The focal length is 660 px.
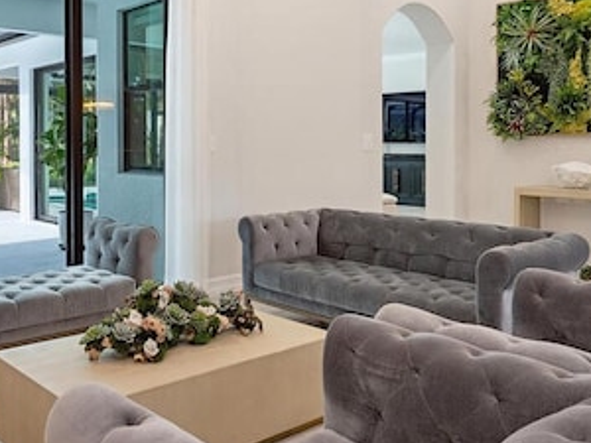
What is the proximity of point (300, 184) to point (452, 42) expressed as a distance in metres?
2.30

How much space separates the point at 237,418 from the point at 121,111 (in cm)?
309

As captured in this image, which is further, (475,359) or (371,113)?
(371,113)

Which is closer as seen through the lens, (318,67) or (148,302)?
(148,302)

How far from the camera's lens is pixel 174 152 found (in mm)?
5115

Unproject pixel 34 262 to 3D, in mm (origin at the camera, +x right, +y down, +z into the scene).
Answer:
(-1892, 298, 4623)

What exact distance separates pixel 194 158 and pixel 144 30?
3.70 feet

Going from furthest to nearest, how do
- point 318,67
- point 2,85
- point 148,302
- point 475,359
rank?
1. point 318,67
2. point 2,85
3. point 148,302
4. point 475,359

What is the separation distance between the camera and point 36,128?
14.9ft

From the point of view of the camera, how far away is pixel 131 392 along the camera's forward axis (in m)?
2.38

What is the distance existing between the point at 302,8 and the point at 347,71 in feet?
2.17

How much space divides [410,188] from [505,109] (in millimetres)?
4929

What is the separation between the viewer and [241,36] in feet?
17.8

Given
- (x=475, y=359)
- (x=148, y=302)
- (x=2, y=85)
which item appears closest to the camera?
(x=475, y=359)

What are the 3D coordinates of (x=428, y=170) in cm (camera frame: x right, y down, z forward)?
(134, -55, 701)

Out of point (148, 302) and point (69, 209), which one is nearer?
point (148, 302)

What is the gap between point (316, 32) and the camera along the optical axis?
5.52m

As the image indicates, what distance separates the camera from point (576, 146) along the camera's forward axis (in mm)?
6186

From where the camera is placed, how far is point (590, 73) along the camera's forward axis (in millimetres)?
5952

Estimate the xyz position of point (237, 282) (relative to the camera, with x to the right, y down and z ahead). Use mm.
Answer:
(-507, 498, 5610)

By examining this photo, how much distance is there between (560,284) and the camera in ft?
8.98

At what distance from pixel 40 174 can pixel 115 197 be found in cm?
69

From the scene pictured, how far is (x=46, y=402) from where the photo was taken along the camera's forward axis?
239 cm
